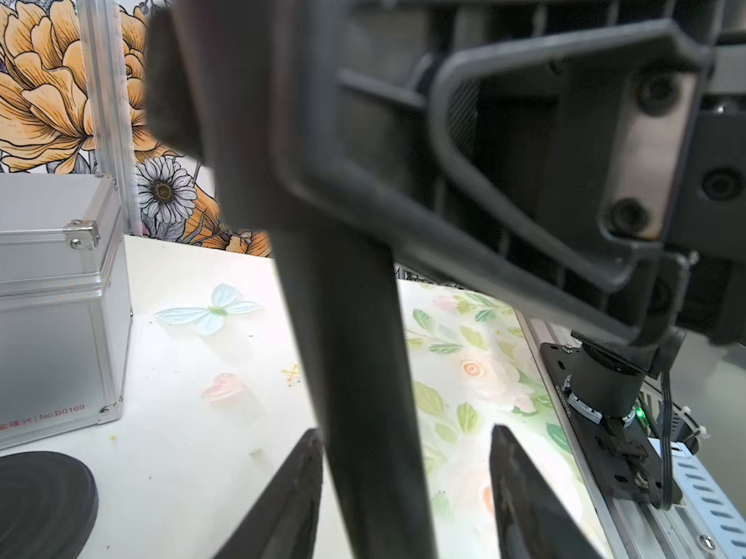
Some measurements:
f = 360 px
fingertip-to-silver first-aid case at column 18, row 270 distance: 0.304 m.
